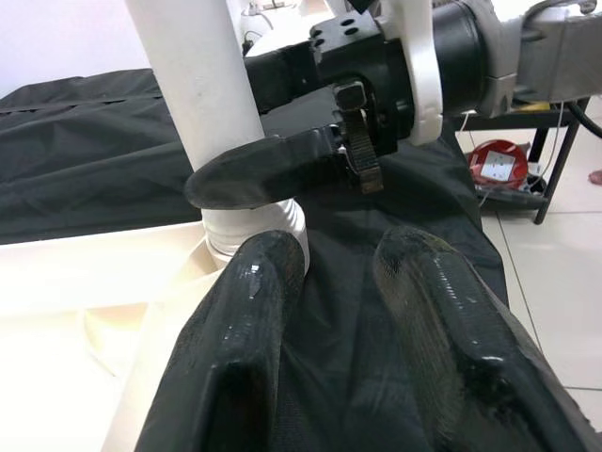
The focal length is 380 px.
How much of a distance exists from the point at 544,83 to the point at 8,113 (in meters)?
0.612

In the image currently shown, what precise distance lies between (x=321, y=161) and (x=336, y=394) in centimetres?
10.4

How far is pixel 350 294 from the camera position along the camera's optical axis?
0.210 m

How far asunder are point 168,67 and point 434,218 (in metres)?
0.186

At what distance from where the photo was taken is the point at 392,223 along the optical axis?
0.258 metres

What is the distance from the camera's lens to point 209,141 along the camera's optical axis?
6.99 inches

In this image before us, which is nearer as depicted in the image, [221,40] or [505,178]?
[221,40]

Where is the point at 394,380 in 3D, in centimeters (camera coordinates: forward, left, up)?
(17.2, -4.0, -7.0)

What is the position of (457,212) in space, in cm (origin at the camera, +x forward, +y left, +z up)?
(25.7, -10.2, 0.9)

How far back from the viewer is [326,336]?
193 millimetres

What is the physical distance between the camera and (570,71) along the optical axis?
14.9 centimetres

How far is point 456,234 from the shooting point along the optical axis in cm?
24.7

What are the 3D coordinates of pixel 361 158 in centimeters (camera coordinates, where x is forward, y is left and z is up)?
(15.5, -2.3, 2.7)

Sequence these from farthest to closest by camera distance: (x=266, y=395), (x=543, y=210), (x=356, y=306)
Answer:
(x=543, y=210), (x=356, y=306), (x=266, y=395)

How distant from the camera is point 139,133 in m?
0.373

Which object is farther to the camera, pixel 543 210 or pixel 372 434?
pixel 543 210

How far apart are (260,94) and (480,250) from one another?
0.520ft

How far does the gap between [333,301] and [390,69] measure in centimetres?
12.0

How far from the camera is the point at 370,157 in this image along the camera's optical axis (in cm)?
15.5

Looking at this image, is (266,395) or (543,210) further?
(543,210)

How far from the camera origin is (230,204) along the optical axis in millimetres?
169

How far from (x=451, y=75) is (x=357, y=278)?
0.372ft

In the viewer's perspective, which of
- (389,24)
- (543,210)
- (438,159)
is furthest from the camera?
(543,210)
